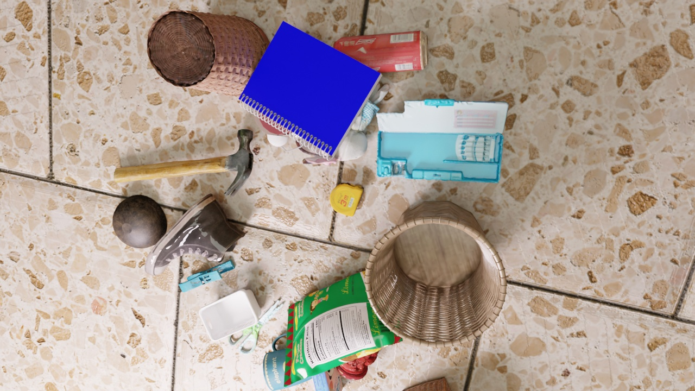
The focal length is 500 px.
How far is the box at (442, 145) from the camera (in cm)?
90.4
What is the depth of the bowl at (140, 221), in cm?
109.1
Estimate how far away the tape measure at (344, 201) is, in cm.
99.1
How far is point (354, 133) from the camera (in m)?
0.89
